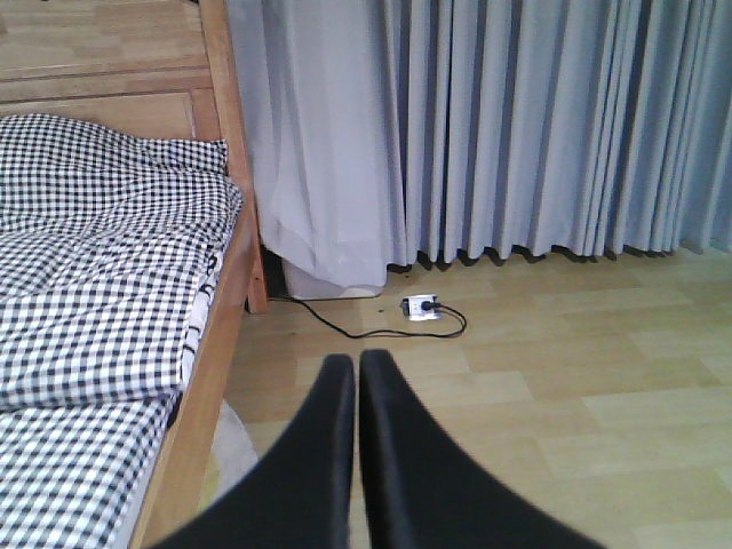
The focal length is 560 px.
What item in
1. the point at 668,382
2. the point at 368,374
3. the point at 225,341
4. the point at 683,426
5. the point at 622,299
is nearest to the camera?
the point at 368,374

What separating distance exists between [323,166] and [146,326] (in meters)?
0.990

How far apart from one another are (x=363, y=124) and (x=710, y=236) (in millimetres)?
1372

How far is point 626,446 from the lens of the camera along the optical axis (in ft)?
4.358

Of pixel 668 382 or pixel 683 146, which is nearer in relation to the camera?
pixel 668 382

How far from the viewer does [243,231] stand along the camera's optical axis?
1.570m

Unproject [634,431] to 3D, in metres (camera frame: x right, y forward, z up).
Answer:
(0.667, 1.368, -0.430)

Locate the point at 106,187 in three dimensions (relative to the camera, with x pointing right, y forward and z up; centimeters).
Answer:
(-61.9, 142.4, 16.2)

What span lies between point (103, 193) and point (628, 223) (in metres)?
1.745

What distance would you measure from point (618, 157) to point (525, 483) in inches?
47.88

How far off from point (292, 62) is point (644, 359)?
130.0cm

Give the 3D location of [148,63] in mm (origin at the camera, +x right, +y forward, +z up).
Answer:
(-559, 1545, 511)

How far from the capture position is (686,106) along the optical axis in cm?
188.2

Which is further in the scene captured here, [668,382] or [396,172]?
[396,172]

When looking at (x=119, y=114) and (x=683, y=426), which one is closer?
(x=683, y=426)

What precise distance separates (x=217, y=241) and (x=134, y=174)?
40.0 cm

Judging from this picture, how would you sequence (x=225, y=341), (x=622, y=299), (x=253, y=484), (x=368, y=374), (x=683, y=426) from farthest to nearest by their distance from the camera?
1. (x=622, y=299)
2. (x=683, y=426)
3. (x=225, y=341)
4. (x=368, y=374)
5. (x=253, y=484)

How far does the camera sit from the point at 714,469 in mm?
1259

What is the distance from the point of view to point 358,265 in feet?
6.160

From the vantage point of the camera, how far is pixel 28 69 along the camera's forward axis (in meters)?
1.527

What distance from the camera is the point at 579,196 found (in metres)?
2.022

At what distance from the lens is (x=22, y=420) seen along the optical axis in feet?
2.585

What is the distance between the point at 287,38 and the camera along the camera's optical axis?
1602 mm
